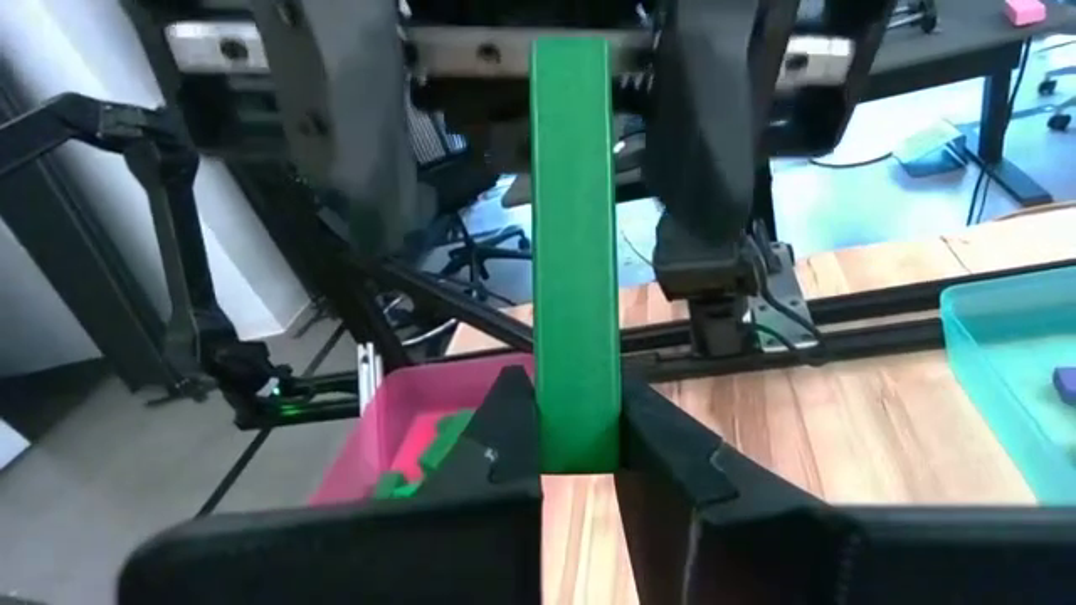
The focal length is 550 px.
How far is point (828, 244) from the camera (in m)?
2.03
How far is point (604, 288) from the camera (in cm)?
8.6
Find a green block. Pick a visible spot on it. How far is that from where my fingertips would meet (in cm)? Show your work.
Where the fingertips would meet: at (602, 395), depth ≈ 10.9 cm
Green block: at (577, 316), depth ≈ 8.5 cm
Ahead = object depth − fingertip depth = 8.5 − 10.9 = -2.4 cm
Right of the fingertips ≈ -0.6 cm
Down from the fingertips ≈ -1.6 cm
Total distance = √(ahead² + right² + down²) = √((-2.4)² + (-0.6)² + (-1.6)²) = 2.9 cm
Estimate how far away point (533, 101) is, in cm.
9.0
